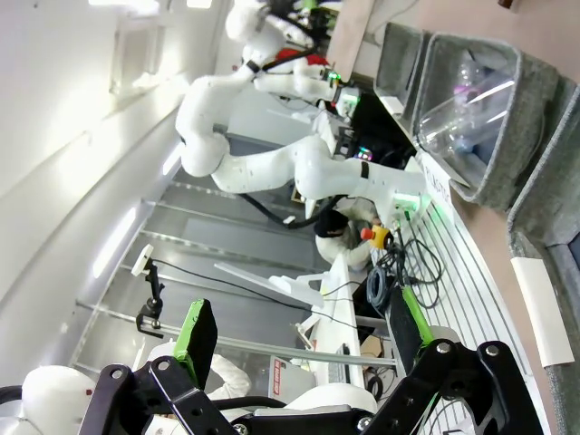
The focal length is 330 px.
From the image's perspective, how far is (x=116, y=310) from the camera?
3080 millimetres

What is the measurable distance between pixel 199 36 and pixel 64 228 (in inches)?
127.88

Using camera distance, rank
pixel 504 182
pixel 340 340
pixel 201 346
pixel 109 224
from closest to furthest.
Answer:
pixel 201 346, pixel 504 182, pixel 340 340, pixel 109 224

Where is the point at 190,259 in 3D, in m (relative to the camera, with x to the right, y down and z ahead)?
(-1.240, 0.439, 3.993)

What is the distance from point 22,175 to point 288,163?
1.84 metres

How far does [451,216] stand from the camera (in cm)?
52.6

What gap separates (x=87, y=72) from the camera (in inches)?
77.31

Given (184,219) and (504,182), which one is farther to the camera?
(184,219)

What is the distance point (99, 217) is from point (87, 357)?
1396mm

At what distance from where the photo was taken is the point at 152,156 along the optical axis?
396.2 centimetres

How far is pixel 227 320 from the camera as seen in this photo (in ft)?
11.84

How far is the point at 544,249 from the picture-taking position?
12.20 inches

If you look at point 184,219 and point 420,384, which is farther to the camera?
point 184,219

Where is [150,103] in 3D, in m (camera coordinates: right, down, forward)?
(-1.562, -1.355, 3.319)

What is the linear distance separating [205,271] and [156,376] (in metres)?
4.04

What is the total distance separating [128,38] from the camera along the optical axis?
2321 millimetres

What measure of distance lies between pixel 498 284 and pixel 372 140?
2.15 meters

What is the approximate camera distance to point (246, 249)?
444.4cm

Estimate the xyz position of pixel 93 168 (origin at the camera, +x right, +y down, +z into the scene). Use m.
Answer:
(-1.715, -0.492, 2.510)

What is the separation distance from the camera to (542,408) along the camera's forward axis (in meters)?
0.34

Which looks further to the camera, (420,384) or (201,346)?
(201,346)

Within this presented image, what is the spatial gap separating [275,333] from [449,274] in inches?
127.48

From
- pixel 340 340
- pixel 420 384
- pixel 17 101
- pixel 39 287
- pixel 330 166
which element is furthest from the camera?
pixel 39 287
